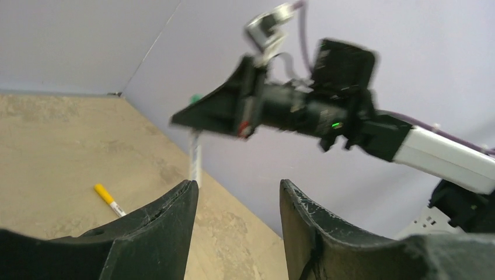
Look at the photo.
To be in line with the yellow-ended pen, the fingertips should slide 9.8 in left.
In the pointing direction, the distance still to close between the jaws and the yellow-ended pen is 5.6 in.
